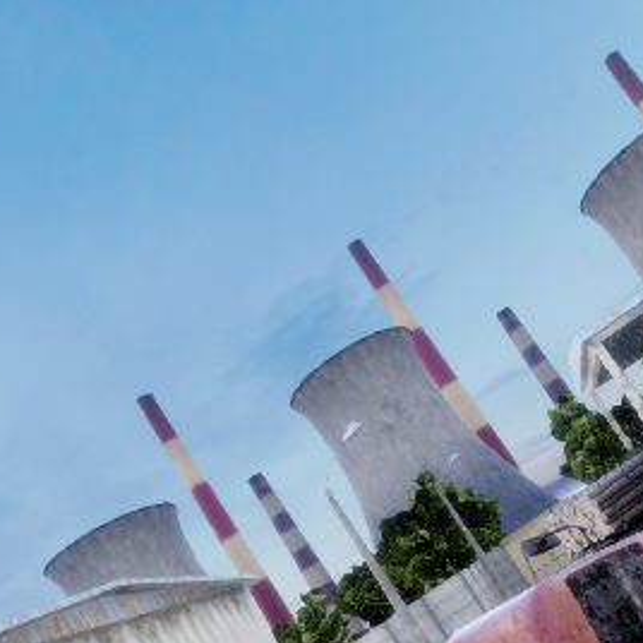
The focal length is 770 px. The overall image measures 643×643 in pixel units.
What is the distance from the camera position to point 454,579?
42.9 m

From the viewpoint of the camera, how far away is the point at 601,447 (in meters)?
51.9

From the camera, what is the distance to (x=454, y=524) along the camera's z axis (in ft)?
161

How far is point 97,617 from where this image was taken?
21672mm

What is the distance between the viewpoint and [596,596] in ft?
23.0

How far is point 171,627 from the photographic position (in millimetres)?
24124
